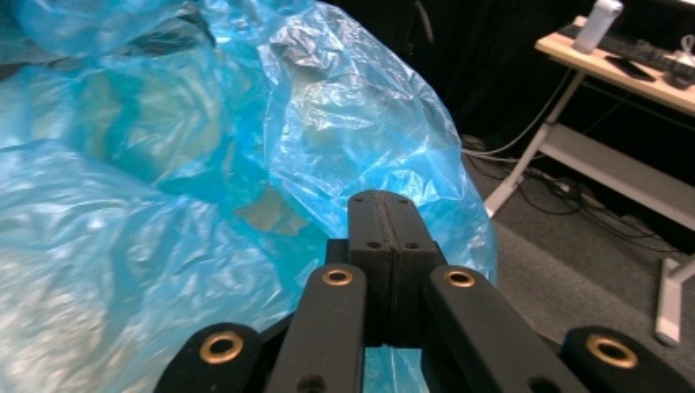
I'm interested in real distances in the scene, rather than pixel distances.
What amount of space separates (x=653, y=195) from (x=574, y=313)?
0.608 m

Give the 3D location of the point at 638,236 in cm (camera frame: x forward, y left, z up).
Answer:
(165.1, -136.3, -18.8)

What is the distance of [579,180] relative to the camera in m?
1.840

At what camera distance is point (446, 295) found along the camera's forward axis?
6.7 centimetres

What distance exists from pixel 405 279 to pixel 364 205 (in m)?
0.047

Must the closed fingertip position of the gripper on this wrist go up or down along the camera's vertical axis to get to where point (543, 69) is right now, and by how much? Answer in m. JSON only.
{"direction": "up", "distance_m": 0.602}

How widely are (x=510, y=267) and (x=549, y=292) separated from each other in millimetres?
158

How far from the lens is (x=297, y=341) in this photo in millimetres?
56

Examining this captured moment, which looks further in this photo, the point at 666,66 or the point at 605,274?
the point at 605,274

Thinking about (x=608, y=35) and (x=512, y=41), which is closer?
(x=608, y=35)

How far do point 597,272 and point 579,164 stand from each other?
1.509ft

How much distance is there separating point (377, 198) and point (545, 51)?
121.9 cm

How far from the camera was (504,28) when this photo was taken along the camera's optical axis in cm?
170.0

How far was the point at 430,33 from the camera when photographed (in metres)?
1.336

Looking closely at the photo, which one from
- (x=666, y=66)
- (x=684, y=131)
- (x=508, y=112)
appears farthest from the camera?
(x=508, y=112)

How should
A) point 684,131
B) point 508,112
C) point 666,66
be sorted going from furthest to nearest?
1. point 508,112
2. point 684,131
3. point 666,66

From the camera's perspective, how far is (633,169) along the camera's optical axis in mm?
1428

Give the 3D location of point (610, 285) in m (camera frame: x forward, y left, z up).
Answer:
(1.402, -1.046, -0.355)

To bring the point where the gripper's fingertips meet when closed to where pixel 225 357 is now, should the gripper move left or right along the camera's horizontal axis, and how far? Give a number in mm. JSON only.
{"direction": "left", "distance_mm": 28}

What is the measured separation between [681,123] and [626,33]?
40.4cm

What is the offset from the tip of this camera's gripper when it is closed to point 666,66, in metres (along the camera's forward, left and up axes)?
(0.966, -0.963, 0.403)

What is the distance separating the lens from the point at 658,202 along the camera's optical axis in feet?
4.639

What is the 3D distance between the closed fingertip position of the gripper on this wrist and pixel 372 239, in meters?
0.023

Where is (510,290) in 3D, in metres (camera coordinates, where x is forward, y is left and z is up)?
(1.297, -0.598, -0.345)

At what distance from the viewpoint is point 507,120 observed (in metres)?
1.863

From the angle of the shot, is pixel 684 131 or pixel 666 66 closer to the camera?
pixel 666 66

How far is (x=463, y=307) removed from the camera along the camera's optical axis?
0.063 meters
